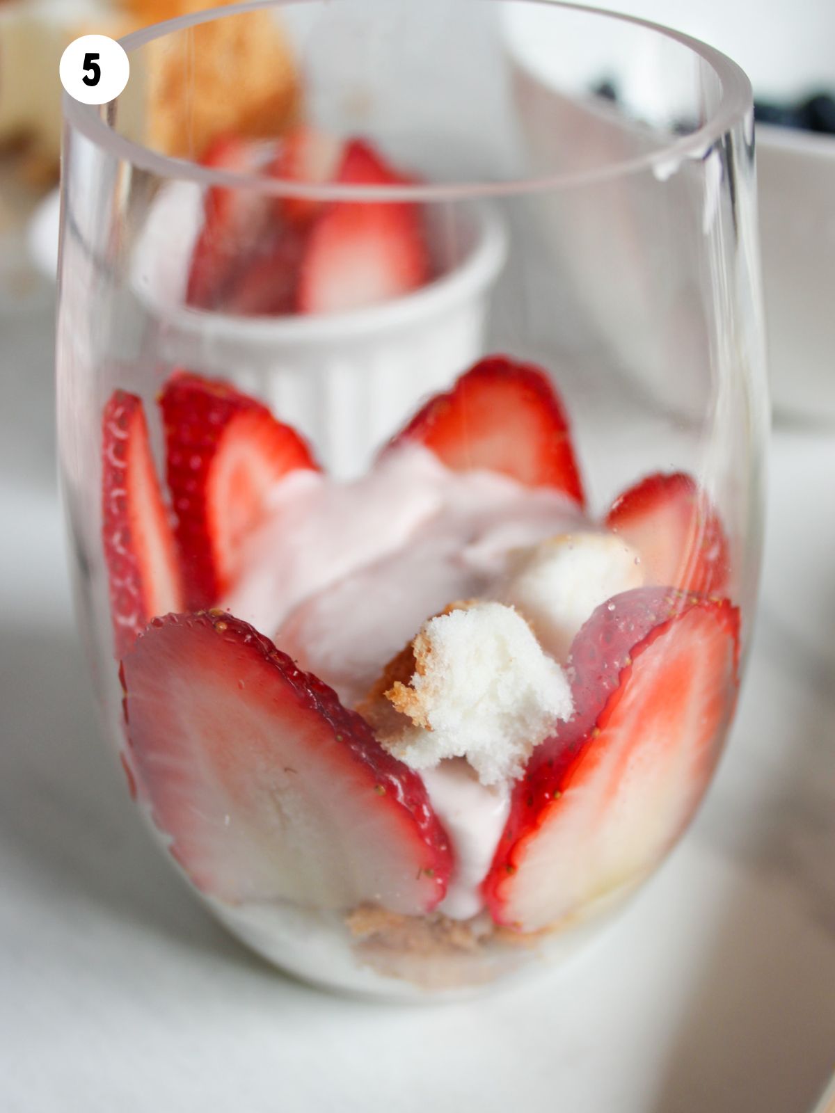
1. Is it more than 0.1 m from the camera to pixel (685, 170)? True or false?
True
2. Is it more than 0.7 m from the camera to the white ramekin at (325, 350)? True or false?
False
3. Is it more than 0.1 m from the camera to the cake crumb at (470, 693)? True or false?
True
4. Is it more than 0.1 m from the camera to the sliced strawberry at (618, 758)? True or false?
True
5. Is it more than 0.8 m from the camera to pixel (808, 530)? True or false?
False
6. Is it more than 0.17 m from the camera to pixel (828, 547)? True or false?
True
